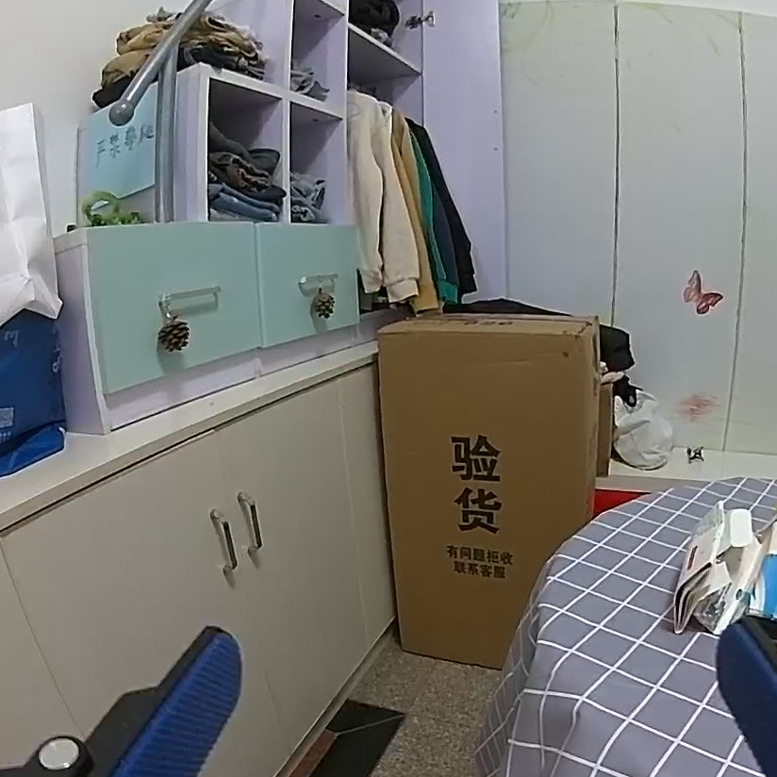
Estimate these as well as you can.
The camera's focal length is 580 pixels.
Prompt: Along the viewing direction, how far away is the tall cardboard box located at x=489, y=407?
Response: approx. 1.193 m

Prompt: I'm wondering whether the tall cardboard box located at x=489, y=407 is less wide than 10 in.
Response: nope

